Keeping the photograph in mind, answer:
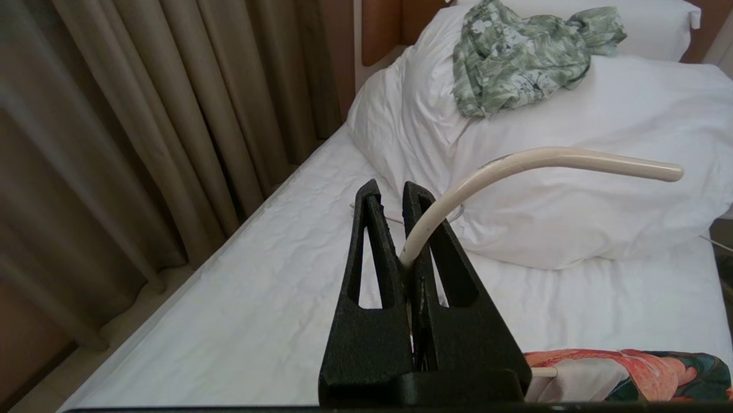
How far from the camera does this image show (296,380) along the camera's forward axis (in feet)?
2.50

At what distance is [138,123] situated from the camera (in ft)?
4.43

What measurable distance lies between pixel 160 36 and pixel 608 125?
146.3cm

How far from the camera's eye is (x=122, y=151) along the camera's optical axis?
1476mm

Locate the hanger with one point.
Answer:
(515, 166)

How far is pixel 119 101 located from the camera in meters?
1.31

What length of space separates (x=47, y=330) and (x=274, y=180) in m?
1.12

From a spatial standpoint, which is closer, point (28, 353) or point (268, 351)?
point (268, 351)

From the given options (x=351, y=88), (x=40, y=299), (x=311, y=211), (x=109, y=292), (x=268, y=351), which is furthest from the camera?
(x=351, y=88)

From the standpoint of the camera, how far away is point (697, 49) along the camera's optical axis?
128.5 centimetres

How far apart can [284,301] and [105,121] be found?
1089mm

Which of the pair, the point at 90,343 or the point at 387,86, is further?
the point at 90,343

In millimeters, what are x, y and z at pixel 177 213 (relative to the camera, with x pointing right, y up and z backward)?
(-816, -25, -1574)

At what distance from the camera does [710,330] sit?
79.9 centimetres

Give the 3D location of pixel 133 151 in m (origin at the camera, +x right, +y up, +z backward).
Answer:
(-0.971, 0.232, -1.516)

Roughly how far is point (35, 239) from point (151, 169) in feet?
1.50

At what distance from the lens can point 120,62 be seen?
4.012ft

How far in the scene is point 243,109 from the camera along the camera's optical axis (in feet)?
5.60
